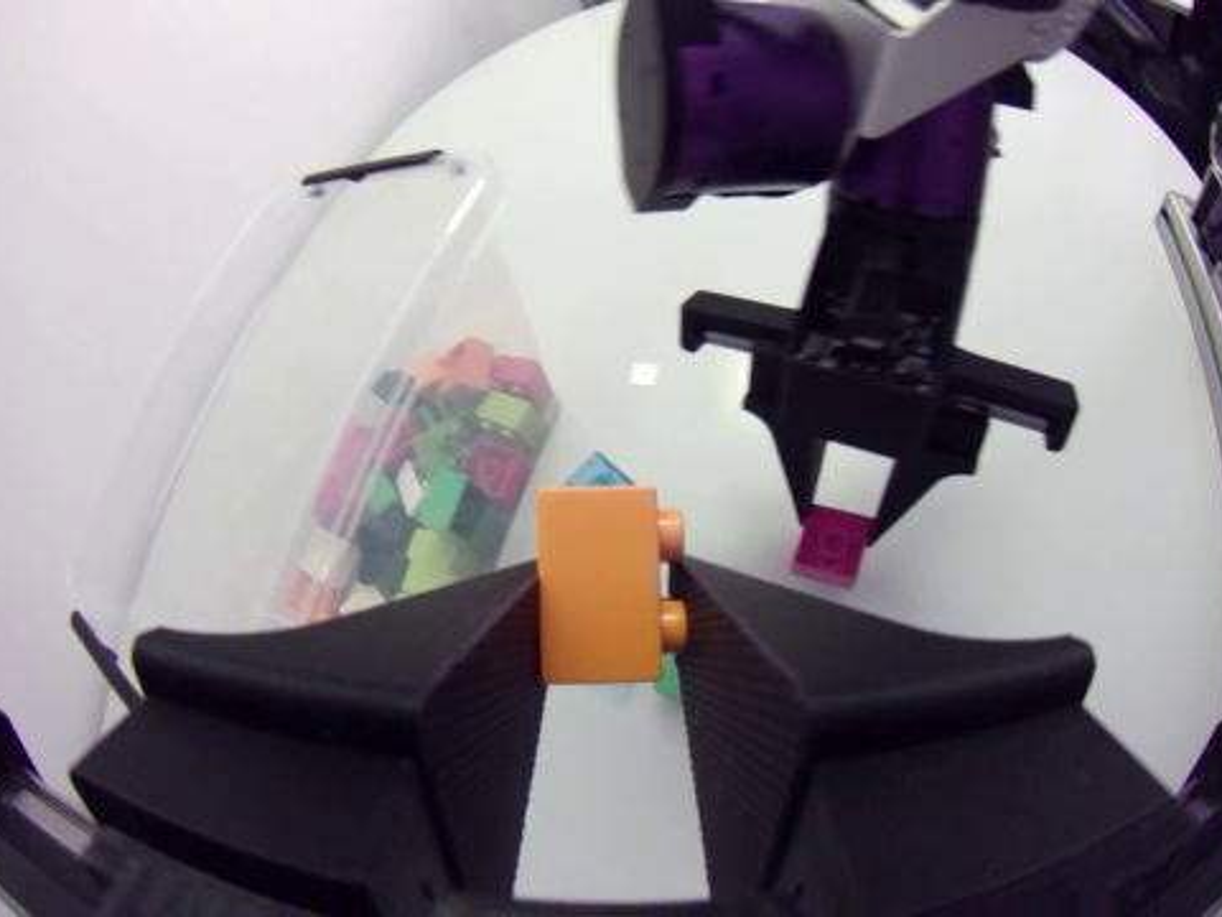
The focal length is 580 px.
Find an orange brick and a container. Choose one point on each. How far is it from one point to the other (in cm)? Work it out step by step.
Orange brick: at (599, 587), depth ≈ 8.9 cm
Container: at (268, 360), depth ≈ 31.4 cm
Gap in the image plane ≈ 22.1 cm
Depth gap = 31.4 - 8.9 = 22.5 cm
Straight-line distance = √(gap in the image plane² + depth gap²) = √(22.1² + 22.5²) = 31.5 cm
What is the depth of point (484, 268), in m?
0.262
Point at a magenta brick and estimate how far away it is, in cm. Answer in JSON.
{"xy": [833, 541], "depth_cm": 24.7}
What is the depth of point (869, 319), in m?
0.154
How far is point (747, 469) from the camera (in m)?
0.322
